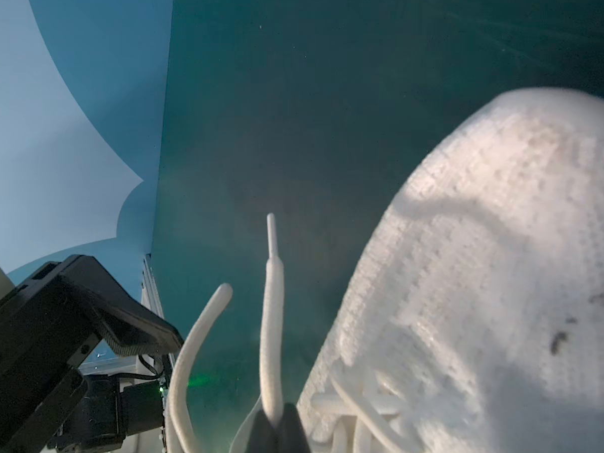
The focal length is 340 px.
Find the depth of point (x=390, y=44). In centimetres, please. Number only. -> 14.6
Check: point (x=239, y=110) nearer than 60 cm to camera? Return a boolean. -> true
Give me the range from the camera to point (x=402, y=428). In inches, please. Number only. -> 4.0
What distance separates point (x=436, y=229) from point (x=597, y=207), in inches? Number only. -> 1.4
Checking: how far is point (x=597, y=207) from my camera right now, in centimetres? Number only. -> 7.3
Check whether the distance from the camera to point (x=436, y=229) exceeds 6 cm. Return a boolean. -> true
